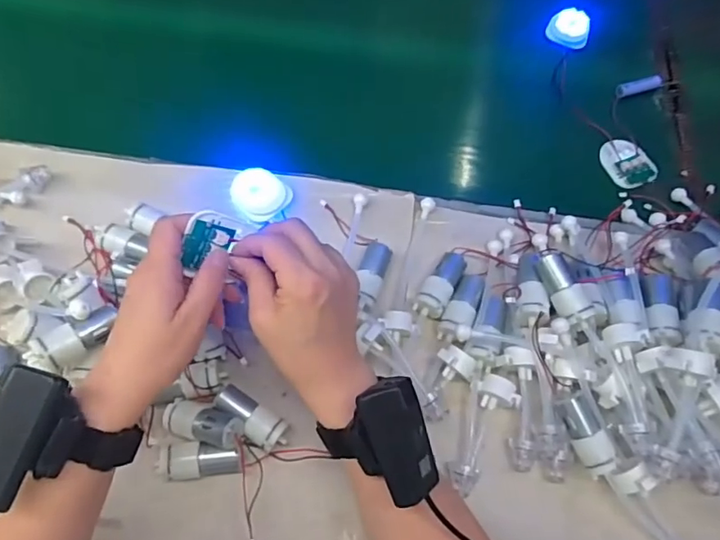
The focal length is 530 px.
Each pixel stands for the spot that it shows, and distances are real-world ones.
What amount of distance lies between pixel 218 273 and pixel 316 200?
18.1 cm

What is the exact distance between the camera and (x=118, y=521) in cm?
38.7

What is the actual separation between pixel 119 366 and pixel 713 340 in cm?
41.4

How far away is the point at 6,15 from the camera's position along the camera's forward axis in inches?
37.41

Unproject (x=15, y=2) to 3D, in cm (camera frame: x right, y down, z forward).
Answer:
(-60.3, -46.8, 92.9)

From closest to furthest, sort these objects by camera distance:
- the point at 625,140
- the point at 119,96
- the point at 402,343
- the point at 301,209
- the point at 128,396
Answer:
the point at 128,396 → the point at 402,343 → the point at 301,209 → the point at 625,140 → the point at 119,96

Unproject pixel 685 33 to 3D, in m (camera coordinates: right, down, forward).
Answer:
(0.403, -0.293, 0.657)

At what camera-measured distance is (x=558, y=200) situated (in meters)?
0.609

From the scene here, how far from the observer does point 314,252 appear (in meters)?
0.338

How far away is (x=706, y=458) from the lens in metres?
0.376

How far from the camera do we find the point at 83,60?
1.016m

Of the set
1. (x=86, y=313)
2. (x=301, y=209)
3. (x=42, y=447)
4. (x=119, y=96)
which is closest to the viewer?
(x=42, y=447)

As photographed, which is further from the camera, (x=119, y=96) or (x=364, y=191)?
(x=119, y=96)

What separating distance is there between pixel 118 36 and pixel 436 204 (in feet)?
2.644

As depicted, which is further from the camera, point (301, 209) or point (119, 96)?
point (119, 96)

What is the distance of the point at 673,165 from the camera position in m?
0.565

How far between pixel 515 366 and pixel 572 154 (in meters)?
0.282

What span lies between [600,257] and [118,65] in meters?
0.959

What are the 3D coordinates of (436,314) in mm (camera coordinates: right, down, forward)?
(66, 38, 457)

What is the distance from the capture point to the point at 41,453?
0.279 metres

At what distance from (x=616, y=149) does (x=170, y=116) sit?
0.876m

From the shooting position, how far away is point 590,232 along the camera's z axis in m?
0.496

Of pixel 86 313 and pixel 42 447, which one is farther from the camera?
pixel 86 313
